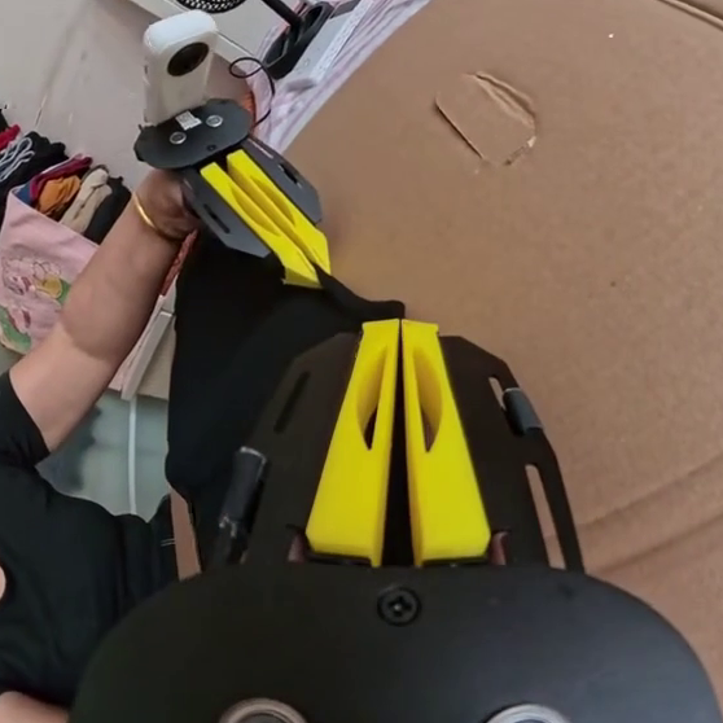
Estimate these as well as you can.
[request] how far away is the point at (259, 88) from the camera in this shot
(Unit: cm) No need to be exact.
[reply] 77 cm.
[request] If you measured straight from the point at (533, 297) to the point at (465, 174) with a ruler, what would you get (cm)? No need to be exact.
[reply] 12 cm.
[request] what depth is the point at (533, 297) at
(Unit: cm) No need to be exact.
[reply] 18 cm.
